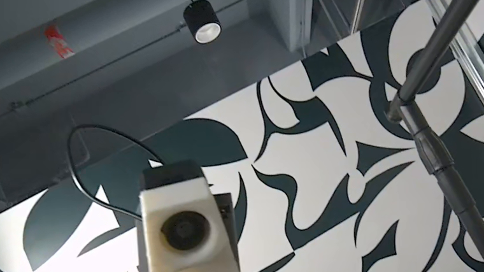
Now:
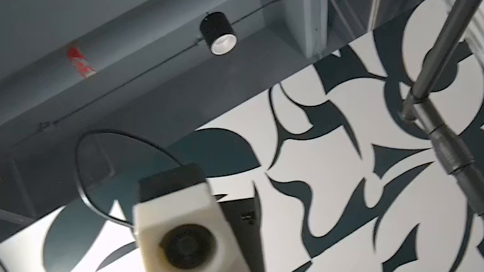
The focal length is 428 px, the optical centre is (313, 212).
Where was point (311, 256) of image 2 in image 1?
[294, 248]
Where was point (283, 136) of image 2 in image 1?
[270, 129]
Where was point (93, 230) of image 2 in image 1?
[76, 215]
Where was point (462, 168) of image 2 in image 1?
[443, 169]
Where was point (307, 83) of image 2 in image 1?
[295, 78]
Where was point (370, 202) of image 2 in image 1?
[353, 198]
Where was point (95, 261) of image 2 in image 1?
[77, 246]
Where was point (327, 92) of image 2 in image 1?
[314, 88]
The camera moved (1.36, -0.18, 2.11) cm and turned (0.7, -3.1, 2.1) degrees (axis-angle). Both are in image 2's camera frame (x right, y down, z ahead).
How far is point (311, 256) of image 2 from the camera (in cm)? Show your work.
In image 1: (294, 248)
Lens distortion: small
With the camera's turn undone = (294, 248) rotated by (-0.7, 3.1, -2.1) degrees = (319, 253)
Shift in x = 319 − 311 = 8 px, too small to triangulate
Estimated depth ≈ 74.8 cm
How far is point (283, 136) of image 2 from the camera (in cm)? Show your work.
In image 1: (270, 129)
Lens distortion: small, but non-square pixels can throw off triangulation
Estimated depth ≈ 78.3 cm
